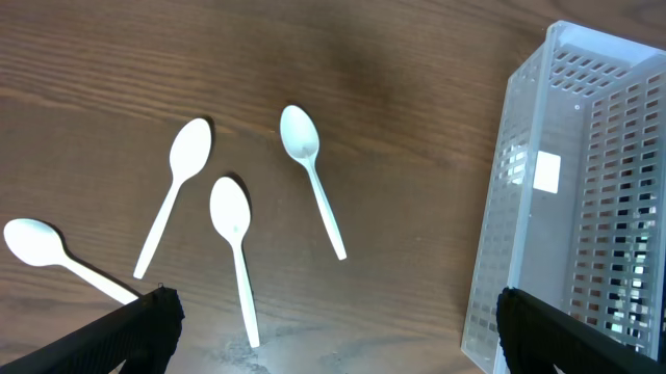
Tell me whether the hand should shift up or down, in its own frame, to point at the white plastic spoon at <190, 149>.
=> down
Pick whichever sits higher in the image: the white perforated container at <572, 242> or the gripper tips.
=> the white perforated container at <572, 242>
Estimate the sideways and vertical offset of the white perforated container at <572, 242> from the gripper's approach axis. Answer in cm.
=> 26.4 centimeters right and 14.6 centimeters down
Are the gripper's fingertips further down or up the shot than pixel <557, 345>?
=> up
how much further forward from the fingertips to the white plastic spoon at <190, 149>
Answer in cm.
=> 25.7 centimeters
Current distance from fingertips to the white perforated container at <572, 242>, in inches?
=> 15.1 inches
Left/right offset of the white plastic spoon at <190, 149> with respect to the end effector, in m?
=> 0.148 meters left
